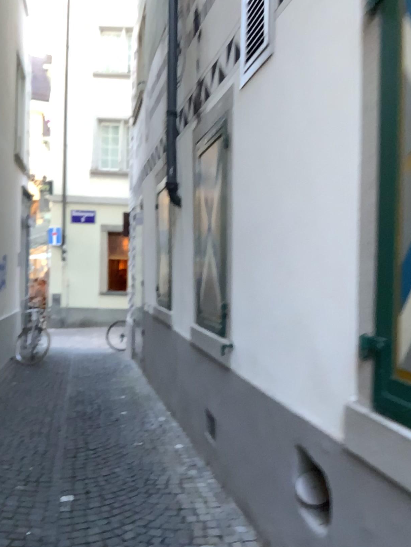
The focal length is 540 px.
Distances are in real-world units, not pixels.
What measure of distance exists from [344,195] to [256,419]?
4.85 feet

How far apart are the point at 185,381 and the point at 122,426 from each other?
717 mm

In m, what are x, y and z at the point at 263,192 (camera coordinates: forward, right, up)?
(2.90, 0.31, 0.43)

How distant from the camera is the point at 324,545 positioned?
2098mm

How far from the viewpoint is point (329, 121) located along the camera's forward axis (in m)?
2.12

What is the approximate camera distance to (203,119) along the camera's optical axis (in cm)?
427

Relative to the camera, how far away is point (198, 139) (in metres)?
4.42

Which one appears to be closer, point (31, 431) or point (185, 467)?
point (185, 467)

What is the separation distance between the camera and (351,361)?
1932 mm

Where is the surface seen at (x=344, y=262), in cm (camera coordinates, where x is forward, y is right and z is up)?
(199, 51, 4)

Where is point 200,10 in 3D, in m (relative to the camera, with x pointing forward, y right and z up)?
(4.39, -0.04, 2.11)

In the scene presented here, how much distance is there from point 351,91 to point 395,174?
449mm

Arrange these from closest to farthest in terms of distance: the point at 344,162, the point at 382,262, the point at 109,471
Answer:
1. the point at 382,262
2. the point at 344,162
3. the point at 109,471

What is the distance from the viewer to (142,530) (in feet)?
9.61

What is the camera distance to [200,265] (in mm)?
4425

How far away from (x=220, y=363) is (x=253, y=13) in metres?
2.21

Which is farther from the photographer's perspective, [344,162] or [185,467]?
[185,467]

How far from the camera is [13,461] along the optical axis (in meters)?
3.96

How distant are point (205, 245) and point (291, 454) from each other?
2136mm

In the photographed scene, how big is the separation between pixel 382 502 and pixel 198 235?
307 centimetres

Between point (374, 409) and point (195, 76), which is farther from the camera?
point (195, 76)

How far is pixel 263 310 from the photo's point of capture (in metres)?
2.91

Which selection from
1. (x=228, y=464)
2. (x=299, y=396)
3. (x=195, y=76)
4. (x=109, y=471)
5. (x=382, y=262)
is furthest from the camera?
(x=195, y=76)
